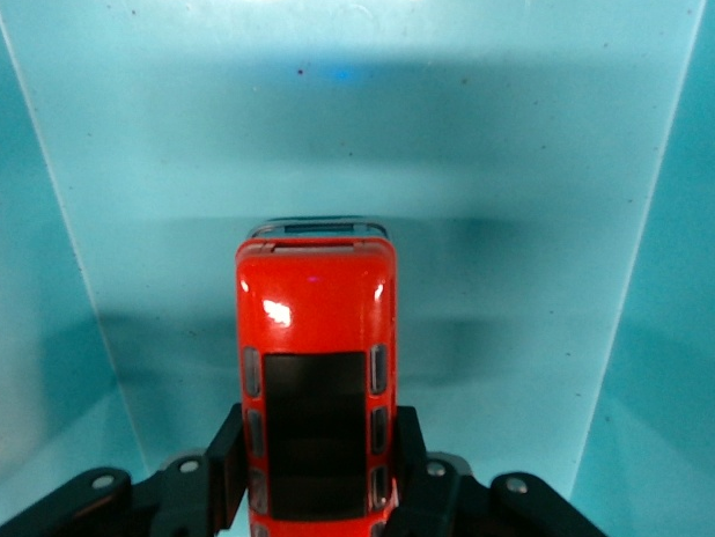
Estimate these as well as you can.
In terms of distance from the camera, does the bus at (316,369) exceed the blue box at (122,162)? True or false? false
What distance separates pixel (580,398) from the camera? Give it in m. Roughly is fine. From the lens, pixel (580,398) is about 0.20 m away.
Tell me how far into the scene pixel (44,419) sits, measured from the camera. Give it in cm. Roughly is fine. In camera coordinates, pixel (44,419) has a depth of 16 cm.
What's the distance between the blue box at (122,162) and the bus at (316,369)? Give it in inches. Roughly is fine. A straight line from the blue box at (122,162) to the bus at (316,369) would be 4 in long.
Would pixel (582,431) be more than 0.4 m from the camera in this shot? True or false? false
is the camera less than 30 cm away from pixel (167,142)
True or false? true
